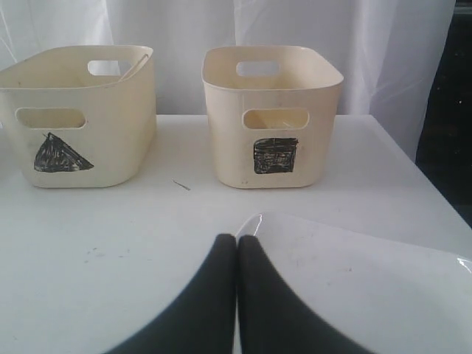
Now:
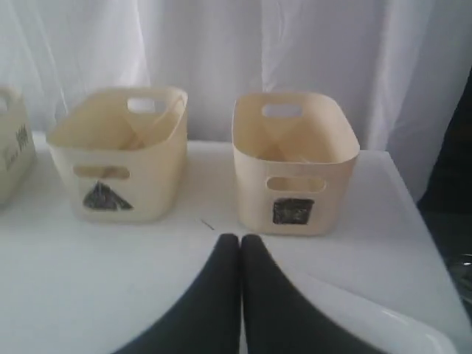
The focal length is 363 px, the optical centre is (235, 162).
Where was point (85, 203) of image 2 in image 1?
[36, 164]
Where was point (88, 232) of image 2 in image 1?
[41, 197]
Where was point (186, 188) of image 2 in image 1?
[156, 153]
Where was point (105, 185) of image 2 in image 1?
[57, 137]
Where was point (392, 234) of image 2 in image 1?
[386, 184]
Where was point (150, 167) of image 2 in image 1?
[109, 113]
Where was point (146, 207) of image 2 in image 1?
[108, 165]
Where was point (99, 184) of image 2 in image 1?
[50, 135]
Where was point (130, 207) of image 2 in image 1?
[90, 165]
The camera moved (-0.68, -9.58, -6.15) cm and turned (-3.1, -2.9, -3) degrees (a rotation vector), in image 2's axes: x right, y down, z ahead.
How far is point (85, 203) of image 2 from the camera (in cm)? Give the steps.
Same point in image 1: (36, 164)
Lens distortion: small
Corrected for the turn = (36, 164) rotated by (3.1, 2.9, 3) degrees = (60, 135)
Disparity in y = 135 − 203 = -68 px
Pixels from centre = 135 − 162 = -27 px
Depth = (focal length × move down − pixels from centre × move ahead) / disparity = (363 × (-9.58) − (-27) × (-6.15)) / (-68) = (-3477.54 − 166.05) / (-68) = -3643.59 / (-68) = 53.6 cm
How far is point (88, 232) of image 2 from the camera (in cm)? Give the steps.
Same point in image 1: (41, 197)
Lens distortion: small
Corrected for the turn = (41, 197) rotated by (3.1, 2.9, 3) degrees = (64, 167)
Disparity in y = 167 − 232 = -65 px
Pixels from centre = 167 − 162 = 5 px
Depth = (focal length × move down − pixels from centre × move ahead) / disparity = (363 × (-9.58) − 5 × (-6.15)) / (-65) = (-3477.54 − (-30.75)) / (-65) = -3446.79 / (-65) = 53.0 cm
